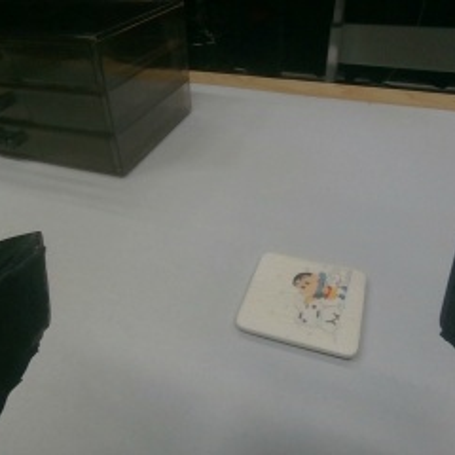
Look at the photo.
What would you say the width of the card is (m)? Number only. 0.058
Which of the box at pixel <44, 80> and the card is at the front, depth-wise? card
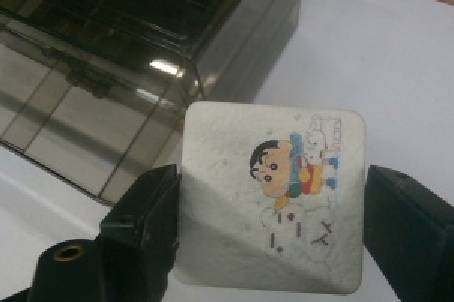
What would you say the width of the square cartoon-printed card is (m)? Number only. 0.048
